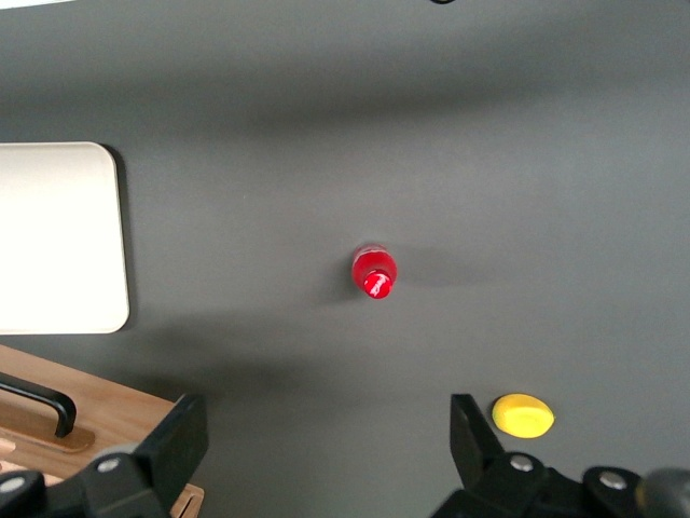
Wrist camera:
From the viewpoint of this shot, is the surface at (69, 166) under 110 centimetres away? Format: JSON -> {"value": true}
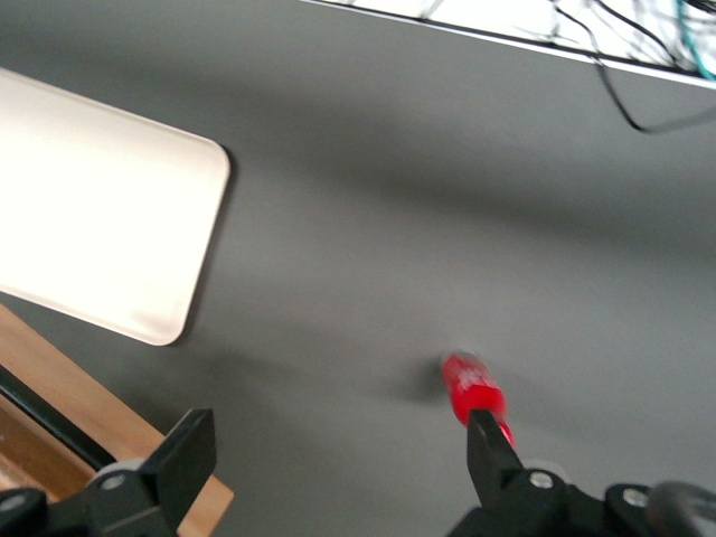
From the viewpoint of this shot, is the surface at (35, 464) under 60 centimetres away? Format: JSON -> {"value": true}
